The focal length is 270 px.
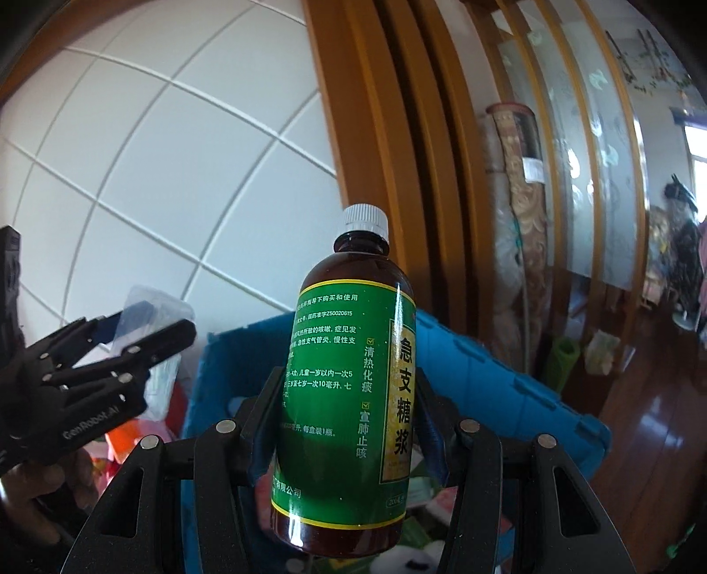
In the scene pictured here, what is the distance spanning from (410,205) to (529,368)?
3.112 ft

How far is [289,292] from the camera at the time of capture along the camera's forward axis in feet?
2.671

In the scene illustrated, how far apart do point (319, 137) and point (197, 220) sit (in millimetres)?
429

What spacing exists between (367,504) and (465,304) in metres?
0.899

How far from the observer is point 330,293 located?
3.82 inches

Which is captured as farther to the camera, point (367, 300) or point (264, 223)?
point (264, 223)

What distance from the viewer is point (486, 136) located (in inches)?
30.22

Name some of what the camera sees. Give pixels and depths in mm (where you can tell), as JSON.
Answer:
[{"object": "blue crate", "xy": [507, 389], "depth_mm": 273}, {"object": "clear box", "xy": [154, 318]}, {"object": "brown syrup bottle", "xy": [348, 389], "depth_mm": 81}]

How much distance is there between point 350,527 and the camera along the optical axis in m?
0.062

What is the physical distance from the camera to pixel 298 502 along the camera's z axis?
6.8cm

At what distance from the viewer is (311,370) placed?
0.087 metres

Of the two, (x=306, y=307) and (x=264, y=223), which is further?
(x=264, y=223)

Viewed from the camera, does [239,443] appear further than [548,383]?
No

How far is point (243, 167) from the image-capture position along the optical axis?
0.660 meters

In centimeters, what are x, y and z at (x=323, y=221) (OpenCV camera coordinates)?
(-7.4, -23.7, 78.7)

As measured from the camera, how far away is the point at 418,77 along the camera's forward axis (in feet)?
1.916

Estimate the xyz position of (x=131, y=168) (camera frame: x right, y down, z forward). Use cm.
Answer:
(-62.8, -38.5, 53.0)

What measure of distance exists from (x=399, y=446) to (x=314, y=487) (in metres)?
0.031
